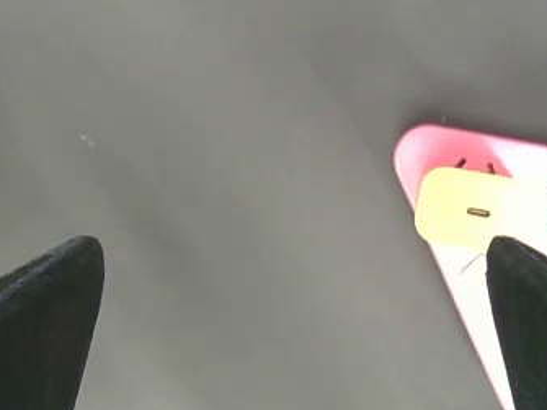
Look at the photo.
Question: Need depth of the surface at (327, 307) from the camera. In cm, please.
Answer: about 32.9 centimetres

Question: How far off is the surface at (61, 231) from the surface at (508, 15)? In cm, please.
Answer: about 25.2 centimetres

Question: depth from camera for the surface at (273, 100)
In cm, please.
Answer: about 30.5 centimetres

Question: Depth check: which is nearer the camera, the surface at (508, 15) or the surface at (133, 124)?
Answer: the surface at (508, 15)

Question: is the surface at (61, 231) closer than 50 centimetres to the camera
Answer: yes

